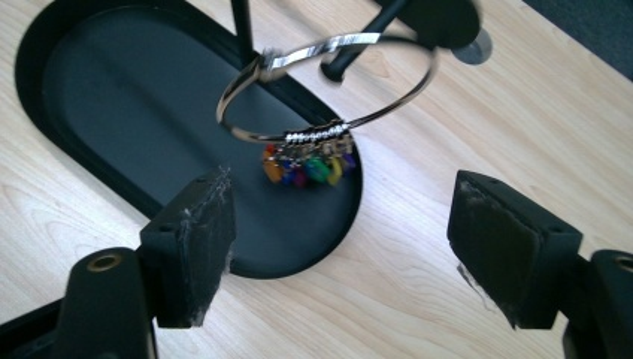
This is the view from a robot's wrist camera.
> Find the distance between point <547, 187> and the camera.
roughly 0.312m
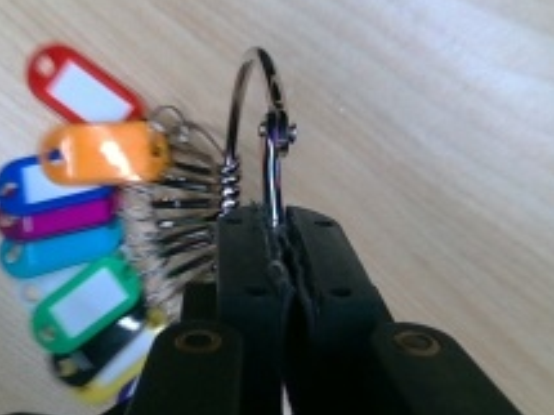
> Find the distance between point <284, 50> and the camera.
roughly 0.207m
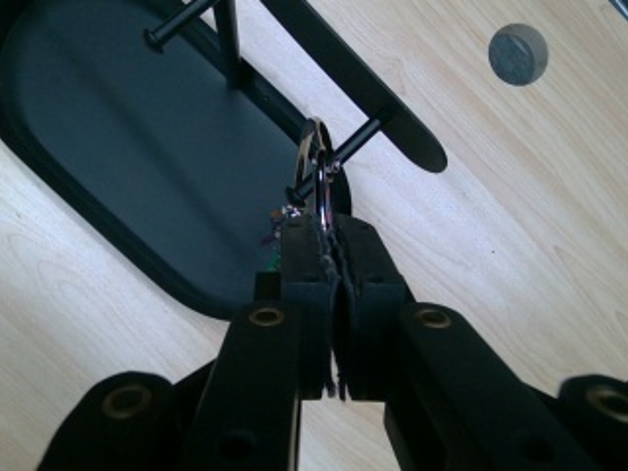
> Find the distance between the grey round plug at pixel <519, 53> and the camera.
roughly 0.349m
